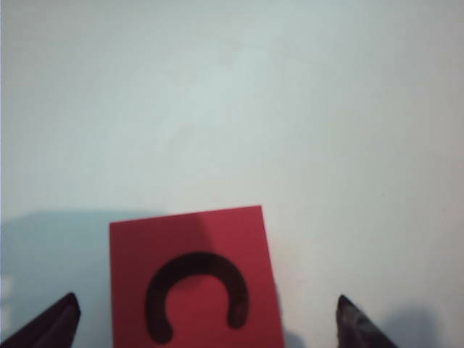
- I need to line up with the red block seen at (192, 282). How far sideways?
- Left: 0.5 cm
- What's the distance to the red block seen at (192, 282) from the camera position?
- 10.2 cm
